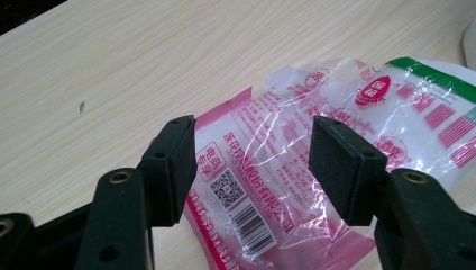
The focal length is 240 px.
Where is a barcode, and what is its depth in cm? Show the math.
Pixel: (256, 240)
Edges: (239, 205), (263, 252)
Apparent span = sqrt((263 - 239)^2 + (252 - 205)^2) = 53 px
Physical span ≈ 3.4 cm
Depth = focal length * physical span / apparent span = 240 * 3.4 / 53 = 15.4 cm
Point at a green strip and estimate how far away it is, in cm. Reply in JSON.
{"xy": [431, 75], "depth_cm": 17.0}
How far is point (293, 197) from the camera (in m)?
0.168
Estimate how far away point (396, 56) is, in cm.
23.7
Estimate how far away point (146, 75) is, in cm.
27.3
